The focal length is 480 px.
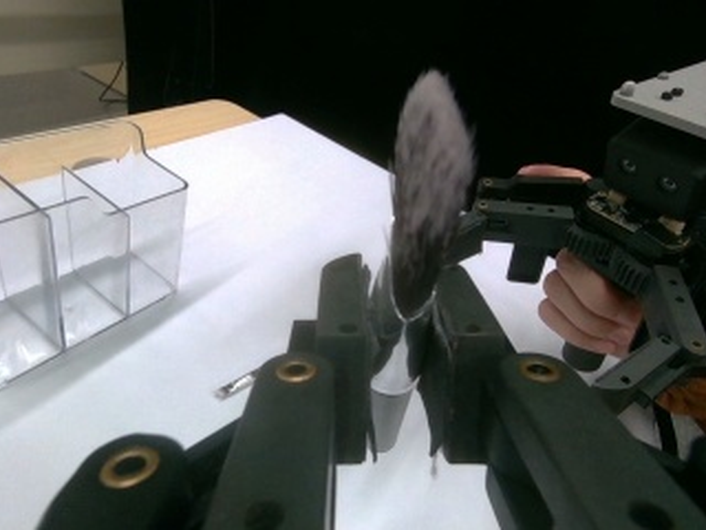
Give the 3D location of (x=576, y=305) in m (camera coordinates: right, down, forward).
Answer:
(0.121, 0.022, 0.260)

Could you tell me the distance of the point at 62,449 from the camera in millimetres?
227

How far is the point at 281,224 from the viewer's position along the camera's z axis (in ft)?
1.396

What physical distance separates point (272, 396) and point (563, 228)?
0.213m

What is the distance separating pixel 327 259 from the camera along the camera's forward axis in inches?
15.98

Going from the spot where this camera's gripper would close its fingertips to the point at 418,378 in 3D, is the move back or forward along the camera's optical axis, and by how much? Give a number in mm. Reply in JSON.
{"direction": "back", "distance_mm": 20}

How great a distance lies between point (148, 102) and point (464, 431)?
1.445 m

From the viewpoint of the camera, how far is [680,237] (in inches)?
8.50

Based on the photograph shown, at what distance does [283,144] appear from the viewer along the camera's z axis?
1.788ft

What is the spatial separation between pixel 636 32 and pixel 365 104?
525 millimetres

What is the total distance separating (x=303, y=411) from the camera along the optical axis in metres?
0.062

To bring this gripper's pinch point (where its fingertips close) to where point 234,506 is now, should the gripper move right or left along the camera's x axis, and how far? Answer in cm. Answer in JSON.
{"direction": "left", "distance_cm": 2.0}

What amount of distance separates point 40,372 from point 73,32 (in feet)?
4.898

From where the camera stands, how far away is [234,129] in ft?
1.782

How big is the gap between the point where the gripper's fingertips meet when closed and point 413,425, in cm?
20.9

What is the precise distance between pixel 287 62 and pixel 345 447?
1.191 metres

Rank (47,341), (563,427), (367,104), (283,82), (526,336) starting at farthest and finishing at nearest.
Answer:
(283,82), (367,104), (526,336), (47,341), (563,427)

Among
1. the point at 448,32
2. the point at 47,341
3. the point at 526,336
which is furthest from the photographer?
the point at 448,32

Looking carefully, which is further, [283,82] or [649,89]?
[283,82]

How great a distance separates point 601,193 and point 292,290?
217mm

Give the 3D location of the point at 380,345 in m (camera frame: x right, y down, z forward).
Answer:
(0.005, 0.015, 0.088)

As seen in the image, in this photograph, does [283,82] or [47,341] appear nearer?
[47,341]

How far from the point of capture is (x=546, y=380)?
2.72 inches

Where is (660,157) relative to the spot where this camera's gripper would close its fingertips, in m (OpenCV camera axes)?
(0.127, -0.054, 0.097)

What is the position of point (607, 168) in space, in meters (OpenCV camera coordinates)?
(0.124, -0.047, 0.234)

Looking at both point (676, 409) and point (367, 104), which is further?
point (367, 104)

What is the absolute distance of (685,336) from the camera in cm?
17.9
